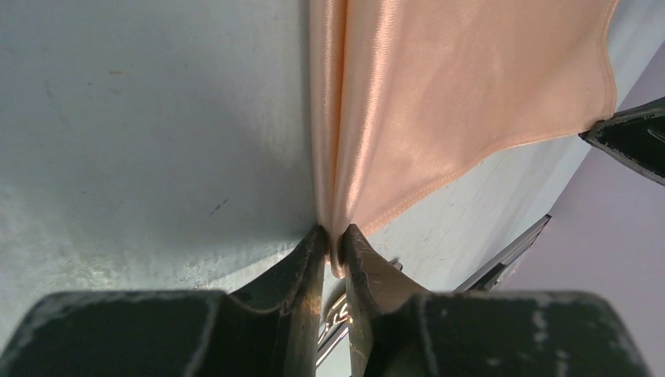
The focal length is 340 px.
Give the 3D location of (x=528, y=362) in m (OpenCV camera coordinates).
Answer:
(0.017, 0.015, 0.030)

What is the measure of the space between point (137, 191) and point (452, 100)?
14.0cm

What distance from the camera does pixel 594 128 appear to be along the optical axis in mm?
233

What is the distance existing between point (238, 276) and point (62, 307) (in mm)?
102

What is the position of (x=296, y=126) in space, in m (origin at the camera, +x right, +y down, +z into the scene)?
(-0.012, -0.021, 0.110)

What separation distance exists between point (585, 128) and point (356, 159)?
0.675 feet

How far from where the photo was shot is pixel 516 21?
0.165 meters

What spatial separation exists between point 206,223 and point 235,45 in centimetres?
5.5

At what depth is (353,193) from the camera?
139 millimetres

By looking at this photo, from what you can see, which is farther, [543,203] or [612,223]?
[612,223]

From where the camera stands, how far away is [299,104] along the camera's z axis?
0.106 meters

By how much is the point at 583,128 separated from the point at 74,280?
300mm

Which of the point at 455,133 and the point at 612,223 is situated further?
the point at 612,223

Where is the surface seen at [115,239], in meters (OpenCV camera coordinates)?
(-0.058, 0.013, 0.089)

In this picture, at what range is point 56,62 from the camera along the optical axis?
62 mm

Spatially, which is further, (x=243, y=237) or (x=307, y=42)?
(x=243, y=237)

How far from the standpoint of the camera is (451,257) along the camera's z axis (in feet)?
1.106

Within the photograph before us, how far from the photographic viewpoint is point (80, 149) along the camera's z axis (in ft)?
0.238

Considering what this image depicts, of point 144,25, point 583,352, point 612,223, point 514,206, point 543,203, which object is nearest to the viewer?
point 583,352

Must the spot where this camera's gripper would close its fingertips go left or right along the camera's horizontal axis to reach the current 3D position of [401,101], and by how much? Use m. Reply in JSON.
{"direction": "right", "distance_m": 0.029}

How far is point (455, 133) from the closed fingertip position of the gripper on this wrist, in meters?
0.089

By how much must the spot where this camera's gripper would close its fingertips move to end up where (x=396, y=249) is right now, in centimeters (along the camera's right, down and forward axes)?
(4.3, 2.2, 7.8)

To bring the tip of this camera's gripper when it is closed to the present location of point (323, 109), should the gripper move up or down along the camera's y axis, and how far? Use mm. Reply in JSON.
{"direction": "up", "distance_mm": 44}

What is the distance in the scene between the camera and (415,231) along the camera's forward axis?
233 mm

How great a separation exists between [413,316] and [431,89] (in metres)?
0.131

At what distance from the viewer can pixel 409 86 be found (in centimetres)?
13.8

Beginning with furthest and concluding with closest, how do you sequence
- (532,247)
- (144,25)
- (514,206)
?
(532,247)
(514,206)
(144,25)
